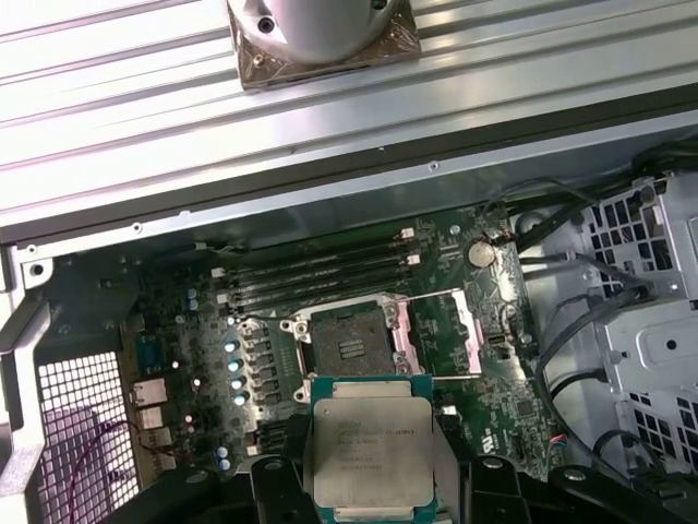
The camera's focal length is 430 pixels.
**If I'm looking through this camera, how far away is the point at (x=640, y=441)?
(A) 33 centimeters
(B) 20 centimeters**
A

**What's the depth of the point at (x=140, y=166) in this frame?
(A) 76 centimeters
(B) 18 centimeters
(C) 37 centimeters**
C

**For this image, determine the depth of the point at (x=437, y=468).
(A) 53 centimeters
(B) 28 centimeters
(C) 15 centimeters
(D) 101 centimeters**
C

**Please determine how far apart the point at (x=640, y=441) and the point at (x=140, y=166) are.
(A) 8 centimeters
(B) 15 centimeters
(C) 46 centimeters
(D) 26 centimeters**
C

